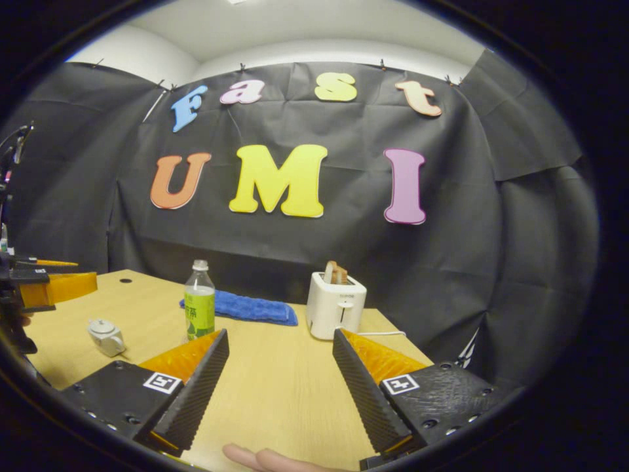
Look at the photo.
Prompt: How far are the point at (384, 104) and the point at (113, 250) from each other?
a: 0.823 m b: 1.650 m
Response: b

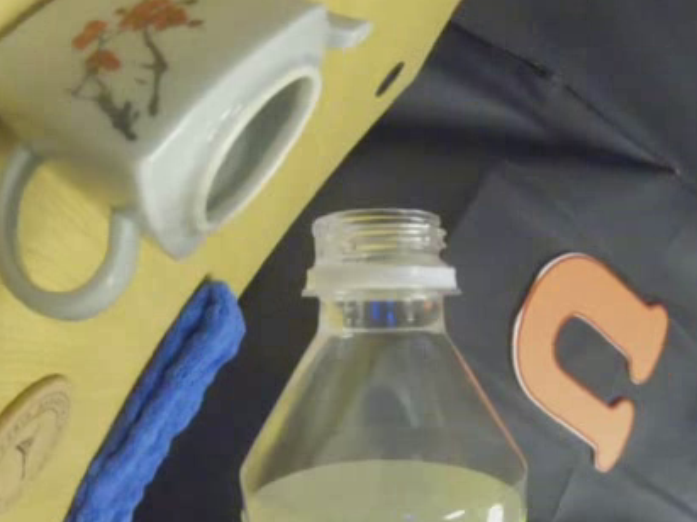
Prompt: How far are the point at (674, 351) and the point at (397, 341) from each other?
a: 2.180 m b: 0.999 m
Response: b

